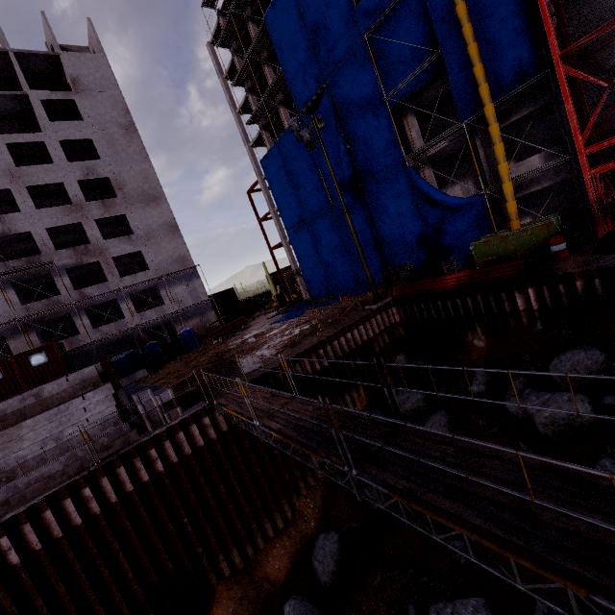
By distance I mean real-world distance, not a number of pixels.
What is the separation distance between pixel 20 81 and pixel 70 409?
124ft

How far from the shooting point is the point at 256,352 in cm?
1847

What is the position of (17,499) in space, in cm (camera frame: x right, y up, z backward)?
(-872, -577, -925)

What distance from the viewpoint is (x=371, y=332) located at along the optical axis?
1702cm

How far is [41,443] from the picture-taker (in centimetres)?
969

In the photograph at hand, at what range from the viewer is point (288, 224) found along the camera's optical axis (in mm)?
33031

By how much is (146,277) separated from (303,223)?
57.7 ft

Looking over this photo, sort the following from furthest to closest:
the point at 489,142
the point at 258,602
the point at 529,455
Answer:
the point at 489,142
the point at 258,602
the point at 529,455

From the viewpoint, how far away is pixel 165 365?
27969mm

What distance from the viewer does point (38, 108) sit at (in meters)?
29.3

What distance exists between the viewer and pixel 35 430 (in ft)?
31.6

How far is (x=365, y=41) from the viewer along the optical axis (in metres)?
19.7

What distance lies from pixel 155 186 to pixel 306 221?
58.5ft

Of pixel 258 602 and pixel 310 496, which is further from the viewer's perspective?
pixel 310 496

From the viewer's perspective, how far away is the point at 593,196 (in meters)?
13.0

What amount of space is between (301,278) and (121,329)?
67.0 feet

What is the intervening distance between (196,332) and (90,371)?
2436cm

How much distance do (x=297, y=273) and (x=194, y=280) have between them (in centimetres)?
1219

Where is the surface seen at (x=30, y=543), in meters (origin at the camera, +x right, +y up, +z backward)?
(-7.99, -6.80, -8.87)

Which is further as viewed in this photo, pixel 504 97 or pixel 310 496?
pixel 504 97

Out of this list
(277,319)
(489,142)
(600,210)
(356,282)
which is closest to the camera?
(600,210)

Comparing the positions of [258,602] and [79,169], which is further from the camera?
[79,169]

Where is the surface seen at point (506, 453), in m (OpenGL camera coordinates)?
(2.86, -2.09, -4.41)
